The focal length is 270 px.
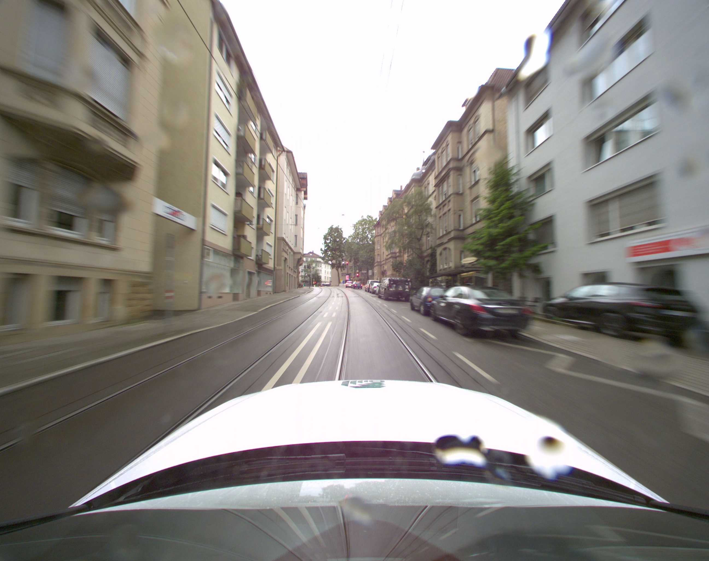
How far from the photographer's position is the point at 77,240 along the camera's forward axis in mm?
7819

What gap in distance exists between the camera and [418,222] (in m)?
32.0

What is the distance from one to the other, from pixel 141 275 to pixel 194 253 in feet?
13.3

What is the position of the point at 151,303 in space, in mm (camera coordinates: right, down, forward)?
(-7950, 903, 10544)

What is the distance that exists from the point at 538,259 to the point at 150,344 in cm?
1758

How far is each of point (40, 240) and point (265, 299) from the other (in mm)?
13279

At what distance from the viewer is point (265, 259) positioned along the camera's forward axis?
2342 cm

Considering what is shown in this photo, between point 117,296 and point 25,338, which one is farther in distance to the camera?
point 117,296

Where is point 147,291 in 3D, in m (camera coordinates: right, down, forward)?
(-7.93, 0.42, 10.35)

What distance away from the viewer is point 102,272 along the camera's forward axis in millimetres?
8618

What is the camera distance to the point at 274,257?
2839 cm

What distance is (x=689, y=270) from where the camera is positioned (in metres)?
7.97

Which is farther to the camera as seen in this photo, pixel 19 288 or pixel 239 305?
pixel 239 305

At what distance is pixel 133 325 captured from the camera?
9.50 m

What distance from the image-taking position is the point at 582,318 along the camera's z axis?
8.34 m

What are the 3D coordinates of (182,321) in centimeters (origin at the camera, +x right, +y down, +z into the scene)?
(-681, 162, 1068)

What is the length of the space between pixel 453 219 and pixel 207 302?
20.9 m

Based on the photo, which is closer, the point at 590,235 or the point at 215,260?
the point at 590,235

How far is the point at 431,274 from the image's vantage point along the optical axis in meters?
30.9

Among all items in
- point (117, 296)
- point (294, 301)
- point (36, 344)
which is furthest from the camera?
point (294, 301)

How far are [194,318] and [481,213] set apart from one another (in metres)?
16.6

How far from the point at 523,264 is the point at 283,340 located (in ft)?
42.0

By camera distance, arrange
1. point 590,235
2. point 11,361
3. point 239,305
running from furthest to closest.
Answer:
point 239,305 > point 590,235 > point 11,361
